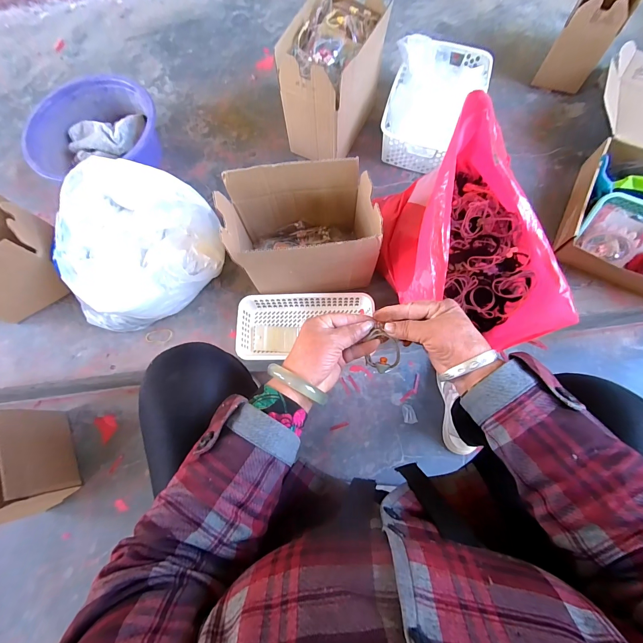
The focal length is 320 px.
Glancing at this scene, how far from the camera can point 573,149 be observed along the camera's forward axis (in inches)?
29.76

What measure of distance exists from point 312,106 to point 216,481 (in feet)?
2.183

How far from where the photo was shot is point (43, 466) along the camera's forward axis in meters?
0.679

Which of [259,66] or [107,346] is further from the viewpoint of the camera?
[259,66]

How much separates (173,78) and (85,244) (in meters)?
0.590

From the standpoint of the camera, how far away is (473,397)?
0.311 meters

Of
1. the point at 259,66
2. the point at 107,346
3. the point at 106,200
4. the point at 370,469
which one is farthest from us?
the point at 259,66

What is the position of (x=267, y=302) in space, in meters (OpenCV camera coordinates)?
(-0.111, -0.038, 0.644)

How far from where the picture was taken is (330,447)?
29.93 inches

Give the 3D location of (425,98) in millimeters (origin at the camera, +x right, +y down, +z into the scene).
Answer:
(227, -487, 688)

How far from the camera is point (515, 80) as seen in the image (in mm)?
826

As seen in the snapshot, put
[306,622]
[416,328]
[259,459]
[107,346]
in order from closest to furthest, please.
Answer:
[306,622] < [259,459] < [416,328] < [107,346]

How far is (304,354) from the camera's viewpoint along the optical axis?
0.337 m

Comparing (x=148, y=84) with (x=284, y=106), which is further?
(x=148, y=84)

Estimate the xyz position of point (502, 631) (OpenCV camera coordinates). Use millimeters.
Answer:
(104, 179, 182)

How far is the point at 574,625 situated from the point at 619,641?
0.021 metres

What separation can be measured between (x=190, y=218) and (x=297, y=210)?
8.35 inches

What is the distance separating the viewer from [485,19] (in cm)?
90.8

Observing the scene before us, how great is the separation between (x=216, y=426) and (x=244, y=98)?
34.10 inches

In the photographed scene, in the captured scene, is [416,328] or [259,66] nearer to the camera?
[416,328]

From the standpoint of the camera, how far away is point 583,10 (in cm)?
66.0

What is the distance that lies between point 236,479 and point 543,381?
29.9 cm

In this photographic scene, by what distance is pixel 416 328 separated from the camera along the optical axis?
0.342 metres
